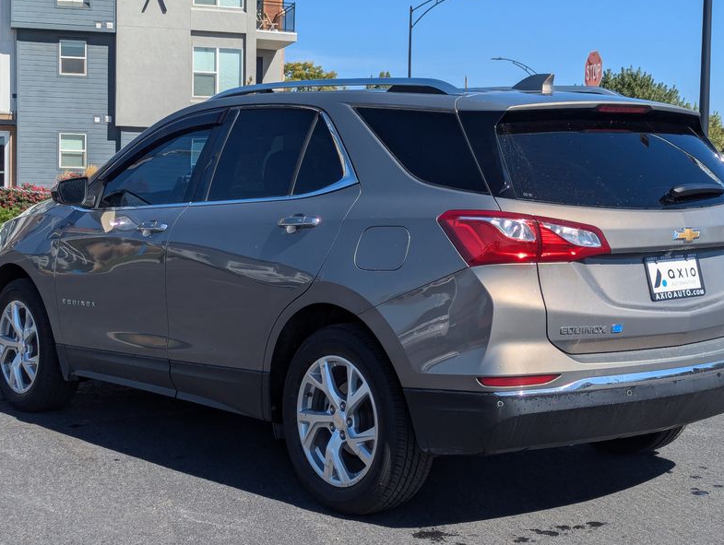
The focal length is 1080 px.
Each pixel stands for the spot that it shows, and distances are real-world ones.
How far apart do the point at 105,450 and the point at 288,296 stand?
1.65 meters

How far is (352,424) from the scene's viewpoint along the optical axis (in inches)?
178

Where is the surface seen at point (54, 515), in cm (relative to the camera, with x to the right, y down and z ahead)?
(-129, 102, 462)

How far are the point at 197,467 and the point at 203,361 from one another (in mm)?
568

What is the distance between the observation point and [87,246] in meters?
6.04

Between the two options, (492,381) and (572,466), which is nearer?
(492,381)

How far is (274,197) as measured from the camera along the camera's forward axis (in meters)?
5.04

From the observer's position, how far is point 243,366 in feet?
16.5

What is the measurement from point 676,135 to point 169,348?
105 inches

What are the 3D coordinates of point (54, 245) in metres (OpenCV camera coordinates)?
(-1.78, -0.16, 6.31)

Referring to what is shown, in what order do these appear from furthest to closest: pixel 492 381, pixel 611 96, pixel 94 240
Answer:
pixel 94 240
pixel 611 96
pixel 492 381

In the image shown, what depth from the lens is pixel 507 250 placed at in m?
4.06

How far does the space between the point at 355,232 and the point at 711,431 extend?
113 inches

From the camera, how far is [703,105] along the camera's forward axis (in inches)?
736

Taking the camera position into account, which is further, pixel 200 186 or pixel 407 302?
pixel 200 186

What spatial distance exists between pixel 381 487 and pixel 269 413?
0.81 metres

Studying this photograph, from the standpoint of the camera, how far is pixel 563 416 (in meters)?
4.11

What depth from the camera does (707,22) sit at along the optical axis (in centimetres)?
1837

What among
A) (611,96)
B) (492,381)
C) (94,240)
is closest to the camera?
(492,381)

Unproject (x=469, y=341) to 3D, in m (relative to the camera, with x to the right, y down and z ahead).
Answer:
(0.41, 0.26, 4.06)

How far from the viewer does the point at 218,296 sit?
513 cm

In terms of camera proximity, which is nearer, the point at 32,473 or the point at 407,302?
the point at 407,302

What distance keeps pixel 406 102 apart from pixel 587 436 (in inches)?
63.2
